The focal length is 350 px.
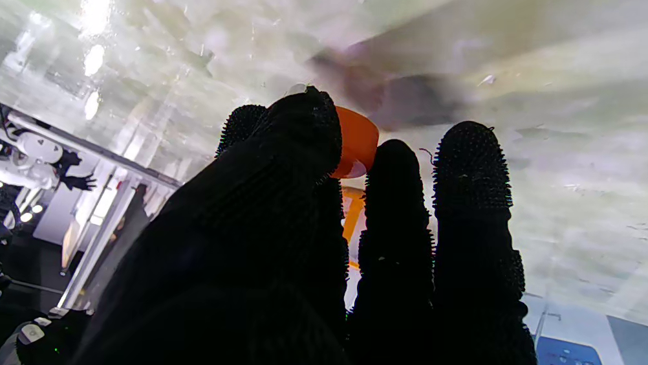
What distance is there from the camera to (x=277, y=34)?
116mm

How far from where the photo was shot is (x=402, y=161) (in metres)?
0.126

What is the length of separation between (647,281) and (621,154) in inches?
6.62

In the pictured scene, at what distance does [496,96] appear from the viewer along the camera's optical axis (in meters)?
0.107

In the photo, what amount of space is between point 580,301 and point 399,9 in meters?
0.411

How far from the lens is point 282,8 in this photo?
4.03 inches

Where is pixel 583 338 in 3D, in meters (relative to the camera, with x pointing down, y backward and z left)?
(0.225, -0.520, -0.371)

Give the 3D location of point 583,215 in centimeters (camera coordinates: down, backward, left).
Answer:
(1.5, -16.3, -11.5)

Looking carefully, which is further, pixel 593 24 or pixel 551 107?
pixel 551 107

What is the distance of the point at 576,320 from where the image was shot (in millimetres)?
536

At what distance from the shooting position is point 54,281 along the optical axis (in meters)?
3.619

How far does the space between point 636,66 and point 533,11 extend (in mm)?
27

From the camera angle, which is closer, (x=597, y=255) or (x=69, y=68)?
(x=597, y=255)

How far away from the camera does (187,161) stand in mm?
468

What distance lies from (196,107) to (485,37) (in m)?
0.186

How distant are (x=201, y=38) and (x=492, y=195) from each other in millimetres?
118

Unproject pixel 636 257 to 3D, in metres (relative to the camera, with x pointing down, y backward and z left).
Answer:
(0.039, -0.190, -0.162)

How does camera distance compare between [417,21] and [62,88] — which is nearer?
[417,21]

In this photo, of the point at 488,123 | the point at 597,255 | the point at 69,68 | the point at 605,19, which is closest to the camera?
the point at 605,19

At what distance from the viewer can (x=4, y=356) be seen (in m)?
0.194

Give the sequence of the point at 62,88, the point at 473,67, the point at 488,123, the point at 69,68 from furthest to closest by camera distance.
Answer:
1. the point at 62,88
2. the point at 69,68
3. the point at 488,123
4. the point at 473,67

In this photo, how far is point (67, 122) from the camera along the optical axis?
1.844ft

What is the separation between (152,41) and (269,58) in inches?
2.45
